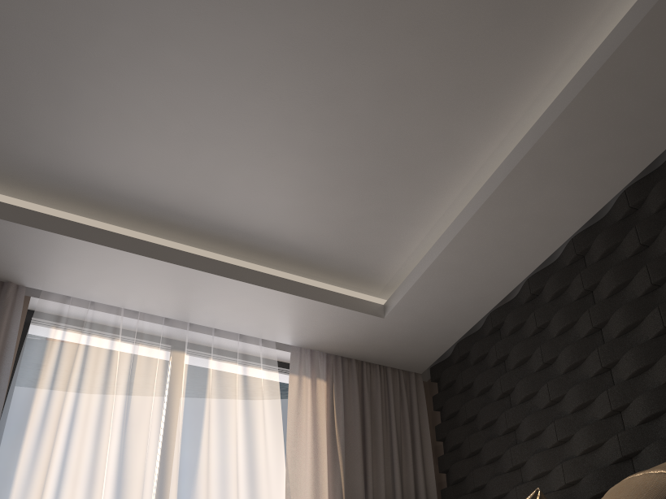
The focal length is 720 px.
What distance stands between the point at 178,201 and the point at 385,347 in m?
1.63

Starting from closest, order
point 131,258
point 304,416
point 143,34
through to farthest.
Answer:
point 143,34, point 131,258, point 304,416

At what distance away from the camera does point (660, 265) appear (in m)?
2.82

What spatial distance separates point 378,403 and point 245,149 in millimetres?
2015

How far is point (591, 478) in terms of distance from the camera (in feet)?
9.72

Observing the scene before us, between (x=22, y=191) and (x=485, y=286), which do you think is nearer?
(x=22, y=191)

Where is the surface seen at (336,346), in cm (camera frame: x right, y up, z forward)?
(2, -60, 440)

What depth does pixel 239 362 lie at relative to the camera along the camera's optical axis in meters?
4.24

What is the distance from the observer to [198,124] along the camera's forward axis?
3063 millimetres

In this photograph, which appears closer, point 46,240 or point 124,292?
point 46,240

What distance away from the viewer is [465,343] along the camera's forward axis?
14.1 ft

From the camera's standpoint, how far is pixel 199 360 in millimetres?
4067

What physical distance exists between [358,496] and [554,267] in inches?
67.1

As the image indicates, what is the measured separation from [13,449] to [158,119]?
167cm

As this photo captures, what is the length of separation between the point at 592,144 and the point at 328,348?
7.08 ft

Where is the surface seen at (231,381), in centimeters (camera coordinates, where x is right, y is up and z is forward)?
(-57, -74, 408)

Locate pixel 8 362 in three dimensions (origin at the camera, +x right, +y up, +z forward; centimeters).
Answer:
(-153, -54, 355)

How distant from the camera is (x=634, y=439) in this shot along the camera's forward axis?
2783mm

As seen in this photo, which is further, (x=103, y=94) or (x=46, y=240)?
(x=46, y=240)

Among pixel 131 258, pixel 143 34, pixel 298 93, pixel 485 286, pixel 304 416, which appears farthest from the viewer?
pixel 304 416

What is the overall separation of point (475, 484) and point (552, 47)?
93.6 inches

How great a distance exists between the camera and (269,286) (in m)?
3.83

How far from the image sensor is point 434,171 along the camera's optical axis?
10.8 feet
